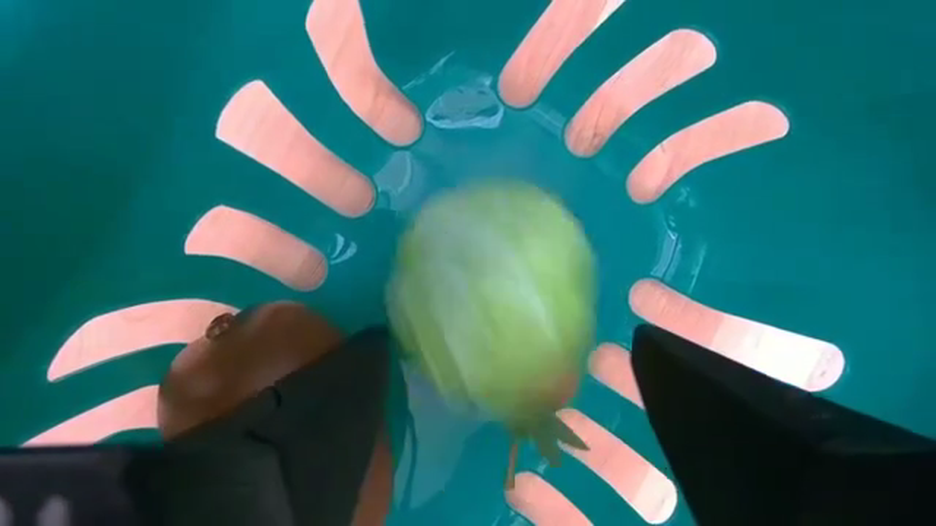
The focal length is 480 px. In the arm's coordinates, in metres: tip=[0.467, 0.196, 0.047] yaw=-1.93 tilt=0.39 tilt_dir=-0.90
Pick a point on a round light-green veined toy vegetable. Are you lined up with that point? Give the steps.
Round light-green veined toy vegetable: at (492, 282)
Spot straight below the gripper: (515, 349)
Error right in the image ≈ -0.007 m
Error up in the image ≈ 0.016 m
Image right, in the arm's axes = (cos(yaw), sin(yaw)) = (cos(-1.93), sin(-1.93)) = (-0.352, -0.936)
Image up, in the arm's axes = (-sin(yaw), cos(yaw)) = (0.936, -0.352)
Move = error right × image right + error up × image up = -0.007 × (-0.352, -0.936) + 0.016 × (0.936, -0.352) = (0.017, 0.001) m
Target = tip + move = (0.467, 0.196) + (0.017, 0.001) = (0.484, 0.197) m
Length of the move = √(0.017² + 0.001²) = 0.017 m
Lined up (within 0.02 m)? 0.017 < 0.02, so yes
